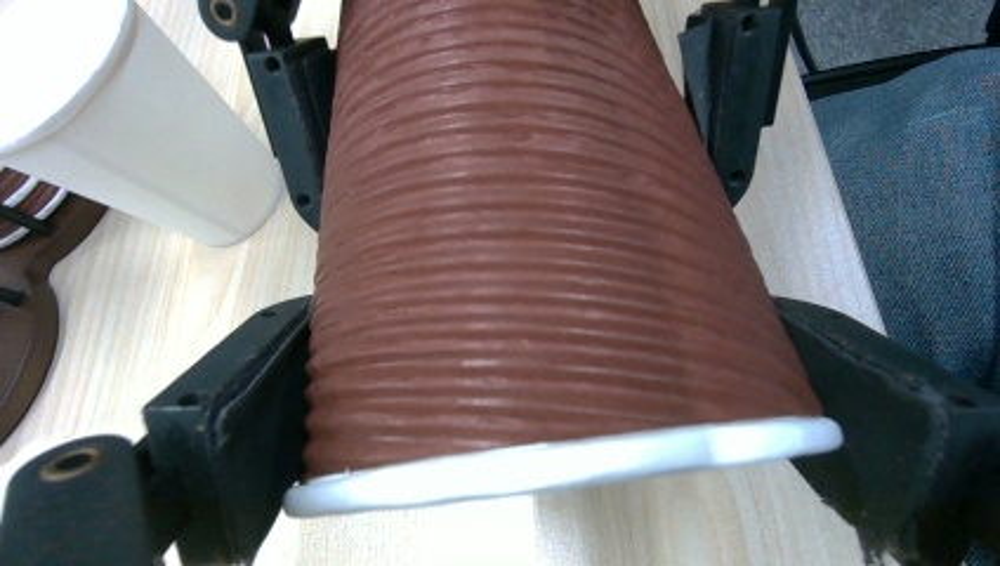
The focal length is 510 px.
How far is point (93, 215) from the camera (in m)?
0.265
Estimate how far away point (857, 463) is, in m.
0.069
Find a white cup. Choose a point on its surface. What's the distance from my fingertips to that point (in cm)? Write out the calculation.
Where the fingertips would meet: pixel (543, 317), depth ≈ 11.4 cm
White cup: pixel (119, 126), depth ≈ 16.4 cm
Ahead = object depth - fingertip depth = 16.4 - 11.4 = 5.0 cm
Right of the fingertips ≈ -13.3 cm
Down from the fingertips ≈ -5.8 cm
Total distance = sqrt(ahead^2 + right^2 + down^2) = sqrt(5.0^2 + (-13.3)^2 + (-5.8)^2) = 15.3 cm
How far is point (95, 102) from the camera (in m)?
0.155
